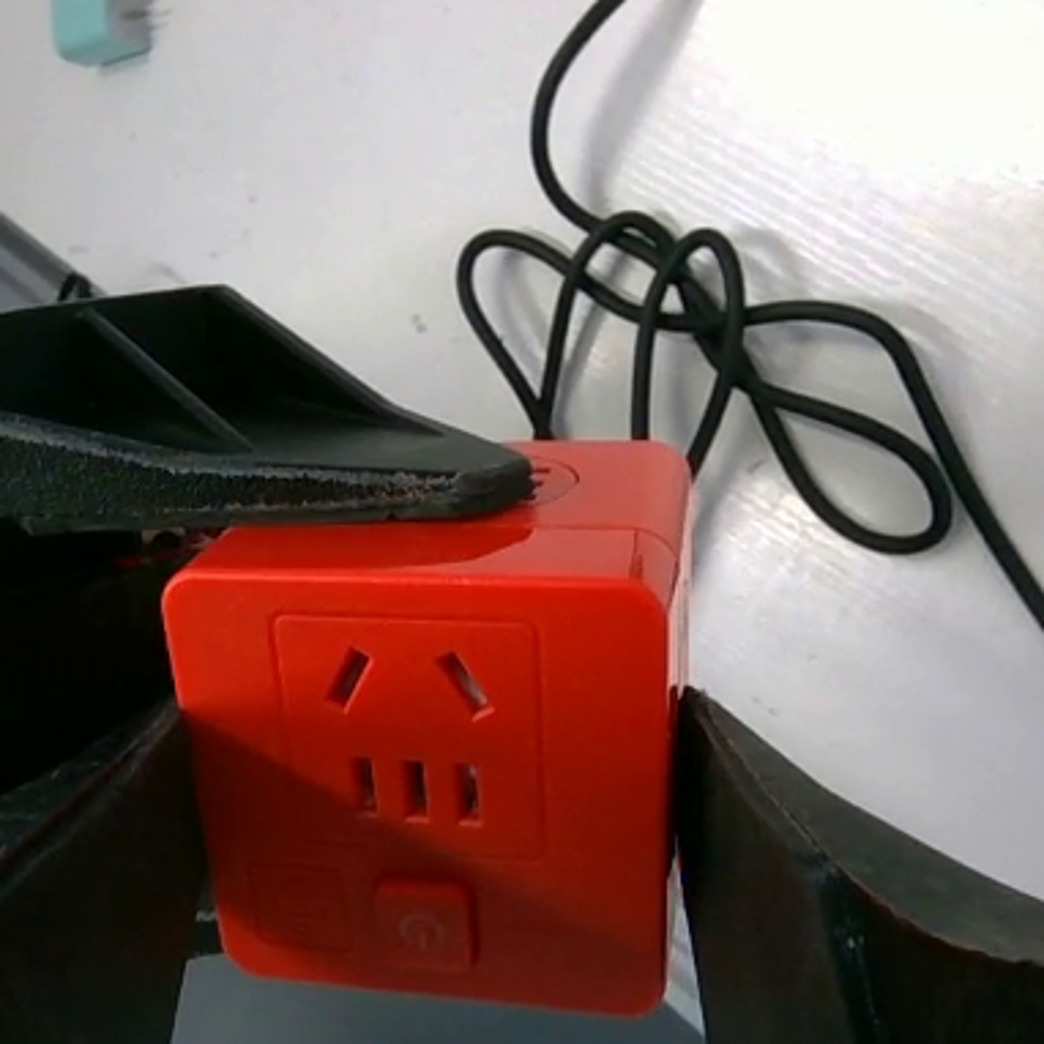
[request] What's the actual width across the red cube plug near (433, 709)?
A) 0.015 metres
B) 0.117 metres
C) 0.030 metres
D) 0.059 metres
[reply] D
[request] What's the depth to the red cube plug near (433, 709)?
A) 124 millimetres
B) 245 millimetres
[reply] A
